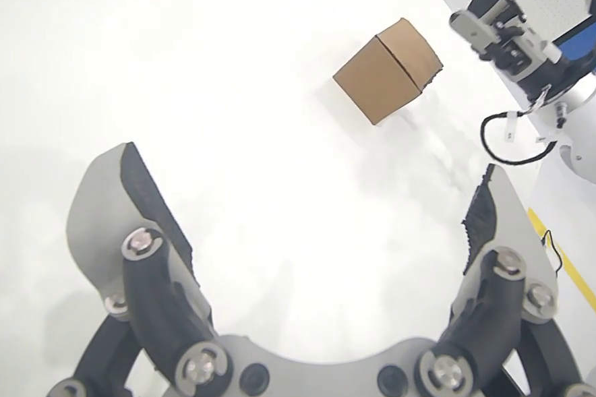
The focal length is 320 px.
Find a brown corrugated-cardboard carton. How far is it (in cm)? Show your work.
Position in the image: (390, 72)
Edge pixels: (354, 102), (425, 41)
Apparent size = sqrt((425 - 354)**2 + (102 - 41)**2) = 94 px
Actual size ~ 11.4 cm
Distance from the camera = focal length * actual size / apparent size = 320 * 11.4 / 94 = 38.8 cm
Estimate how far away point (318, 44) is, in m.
0.41
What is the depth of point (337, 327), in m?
0.28
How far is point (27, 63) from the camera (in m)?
0.23
